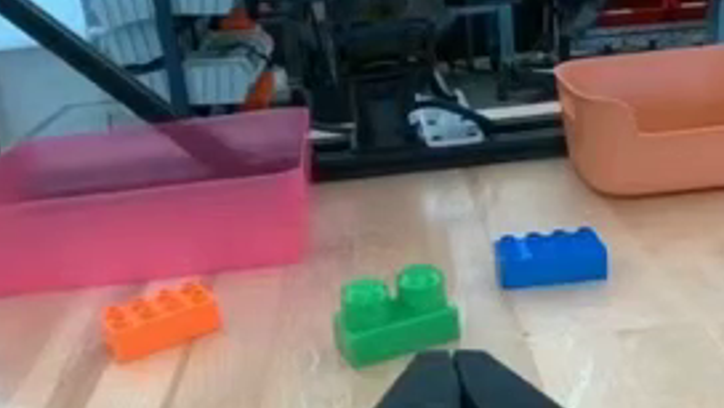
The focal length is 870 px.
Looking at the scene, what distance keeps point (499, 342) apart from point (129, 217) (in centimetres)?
25.8

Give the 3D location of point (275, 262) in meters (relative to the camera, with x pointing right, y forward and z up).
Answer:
(-0.058, 0.581, -0.040)

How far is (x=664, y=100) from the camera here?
699 mm

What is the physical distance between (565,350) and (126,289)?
295 millimetres

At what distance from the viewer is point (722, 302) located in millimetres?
467

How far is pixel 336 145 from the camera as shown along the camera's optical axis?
2.530 feet

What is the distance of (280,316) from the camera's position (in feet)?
1.673

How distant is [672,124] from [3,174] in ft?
1.751

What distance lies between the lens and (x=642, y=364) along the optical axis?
419 mm

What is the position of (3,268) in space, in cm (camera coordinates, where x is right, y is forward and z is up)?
(-24.0, 57.4, -4.3)

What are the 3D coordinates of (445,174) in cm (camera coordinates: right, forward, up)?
(7.0, 72.0, 2.4)

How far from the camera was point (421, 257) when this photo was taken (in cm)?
56.7

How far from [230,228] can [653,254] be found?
271mm

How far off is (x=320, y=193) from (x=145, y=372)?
28.1 centimetres

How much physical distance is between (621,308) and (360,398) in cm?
16.0

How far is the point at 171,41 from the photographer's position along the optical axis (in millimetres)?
2550

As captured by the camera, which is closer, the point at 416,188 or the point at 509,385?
the point at 509,385

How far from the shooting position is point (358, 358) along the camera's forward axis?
0.445 m

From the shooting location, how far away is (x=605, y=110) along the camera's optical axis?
61.0 centimetres
